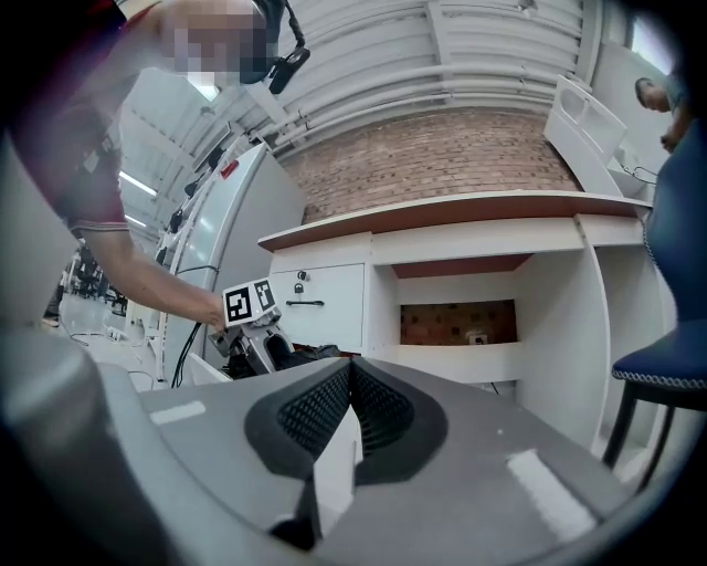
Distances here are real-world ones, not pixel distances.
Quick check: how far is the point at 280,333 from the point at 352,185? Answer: about 1254 millimetres
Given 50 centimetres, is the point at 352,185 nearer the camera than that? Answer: no
